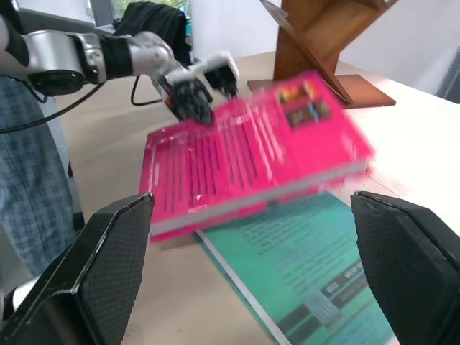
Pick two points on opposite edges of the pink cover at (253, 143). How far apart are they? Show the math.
Actual size ≈ 24.1 cm
Edges: (141, 180), (344, 114)
Size in pixels = sqrt((344 - 141)^2 + (180 - 114)^2) = 213 px
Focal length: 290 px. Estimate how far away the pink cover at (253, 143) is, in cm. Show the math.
Distance from the camera = focal length * actual size / size in pixels = 290 * 24.1 / 213 = 32.8 cm
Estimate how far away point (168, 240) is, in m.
0.321
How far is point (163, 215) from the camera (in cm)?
28.6
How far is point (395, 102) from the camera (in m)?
0.586
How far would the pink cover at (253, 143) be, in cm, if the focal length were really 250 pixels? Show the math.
Distance from the camera = focal length * actual size / size in pixels = 250 * 24.1 / 213 = 28.3 cm
